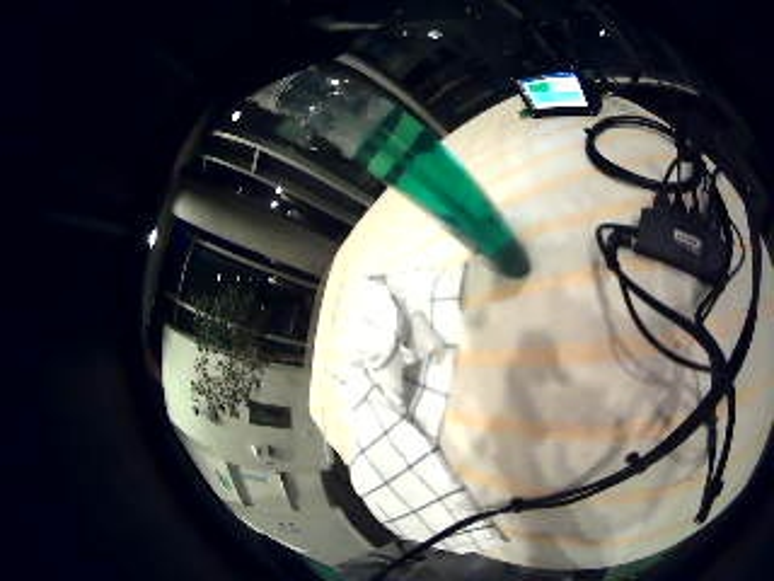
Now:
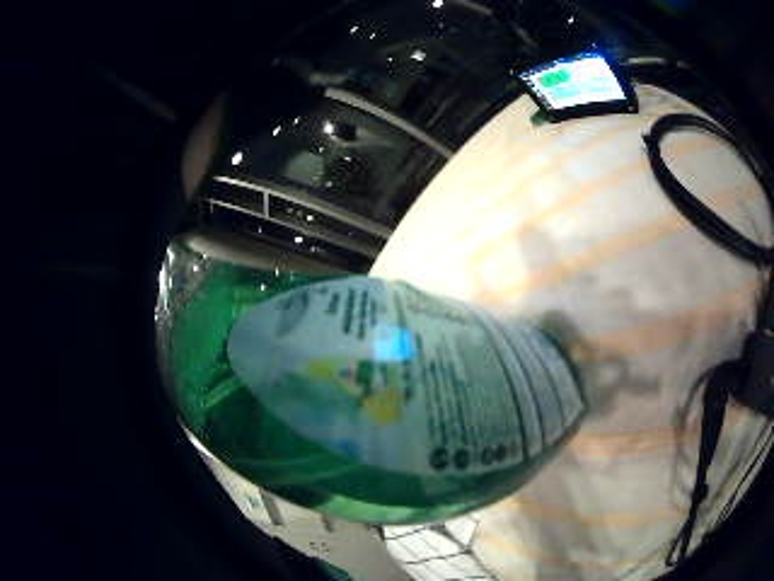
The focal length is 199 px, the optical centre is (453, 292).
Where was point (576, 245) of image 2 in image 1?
[527, 185]
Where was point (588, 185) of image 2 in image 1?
[542, 156]
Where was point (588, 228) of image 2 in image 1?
[536, 177]
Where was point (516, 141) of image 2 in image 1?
[501, 128]
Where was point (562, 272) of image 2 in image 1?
[516, 198]
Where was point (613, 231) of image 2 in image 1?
[550, 178]
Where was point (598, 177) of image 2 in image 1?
[549, 152]
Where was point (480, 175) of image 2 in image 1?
[470, 147]
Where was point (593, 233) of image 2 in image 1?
[538, 179]
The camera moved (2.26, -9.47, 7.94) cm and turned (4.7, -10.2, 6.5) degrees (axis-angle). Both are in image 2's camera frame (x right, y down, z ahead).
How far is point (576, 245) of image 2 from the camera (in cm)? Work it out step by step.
Match in image 1: (527, 185)
Lens distortion: too large to triangulate
Depth: about 13.1 cm
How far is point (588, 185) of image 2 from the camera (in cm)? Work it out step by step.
Match in image 1: (542, 156)
Lens distortion: too large to triangulate
Depth: about 12.8 cm
